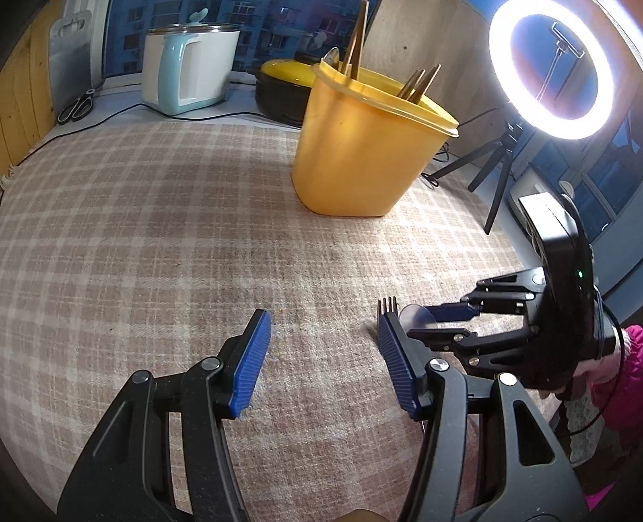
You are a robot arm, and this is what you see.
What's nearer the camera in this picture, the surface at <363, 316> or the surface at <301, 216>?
surface at <363, 316>
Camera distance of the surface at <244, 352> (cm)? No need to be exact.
8
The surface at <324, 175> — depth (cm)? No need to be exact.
21
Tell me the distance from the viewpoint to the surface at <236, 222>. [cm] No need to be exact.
22
